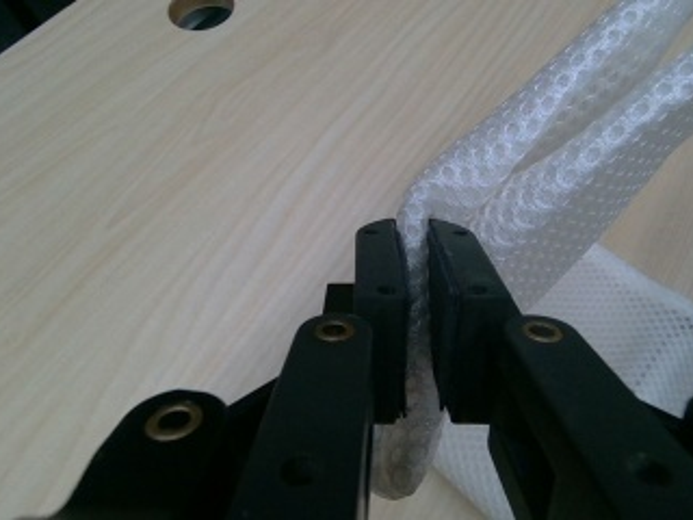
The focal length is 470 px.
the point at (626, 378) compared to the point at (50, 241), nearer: the point at (626, 378)
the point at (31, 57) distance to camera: 13.5 in
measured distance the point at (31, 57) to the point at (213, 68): 5.1 in
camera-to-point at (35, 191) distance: 11.6 in
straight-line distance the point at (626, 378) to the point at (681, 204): 4.7 in
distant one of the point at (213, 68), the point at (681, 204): the point at (213, 68)
